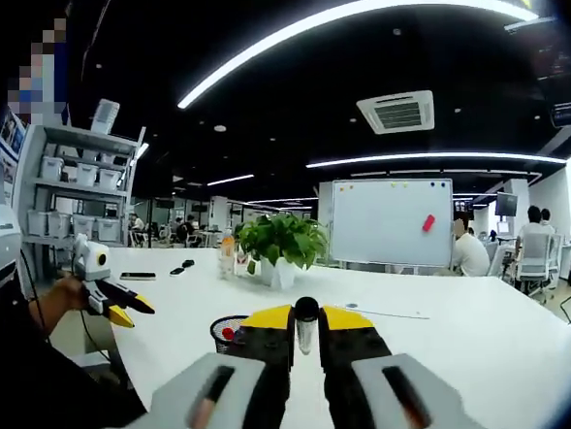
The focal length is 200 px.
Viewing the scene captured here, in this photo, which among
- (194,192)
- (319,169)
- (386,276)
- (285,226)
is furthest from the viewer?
(194,192)

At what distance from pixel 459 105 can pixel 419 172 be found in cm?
277.4

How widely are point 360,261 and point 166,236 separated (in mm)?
5450

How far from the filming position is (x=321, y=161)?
14.849ft

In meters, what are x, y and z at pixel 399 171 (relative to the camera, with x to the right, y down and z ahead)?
(2.810, -1.077, 4.430)

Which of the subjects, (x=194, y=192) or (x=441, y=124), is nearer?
(x=441, y=124)

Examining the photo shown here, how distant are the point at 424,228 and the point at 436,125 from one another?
7.596ft

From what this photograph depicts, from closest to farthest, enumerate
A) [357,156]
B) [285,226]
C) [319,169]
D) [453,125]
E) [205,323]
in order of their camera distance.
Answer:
[205,323] → [285,226] → [453,125] → [357,156] → [319,169]

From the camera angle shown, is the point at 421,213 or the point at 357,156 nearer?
the point at 421,213

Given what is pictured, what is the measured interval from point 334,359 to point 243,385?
0.116ft

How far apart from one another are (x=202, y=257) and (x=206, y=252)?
28.8 cm

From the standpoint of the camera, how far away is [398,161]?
12.855 feet

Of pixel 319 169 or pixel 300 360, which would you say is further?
pixel 319 169

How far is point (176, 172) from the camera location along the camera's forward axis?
534.1 centimetres

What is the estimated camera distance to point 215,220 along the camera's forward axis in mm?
5560

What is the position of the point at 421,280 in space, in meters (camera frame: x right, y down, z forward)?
(0.667, 0.328, 0.817)

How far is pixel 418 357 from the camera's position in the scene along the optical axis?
0.249 metres

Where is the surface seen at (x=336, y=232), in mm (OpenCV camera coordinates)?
(382, 134, 1492)

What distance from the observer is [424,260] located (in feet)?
3.657

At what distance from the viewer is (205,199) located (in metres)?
5.644

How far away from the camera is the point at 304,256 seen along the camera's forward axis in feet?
2.643

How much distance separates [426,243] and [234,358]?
4.685 ft

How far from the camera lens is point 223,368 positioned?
4.8 cm
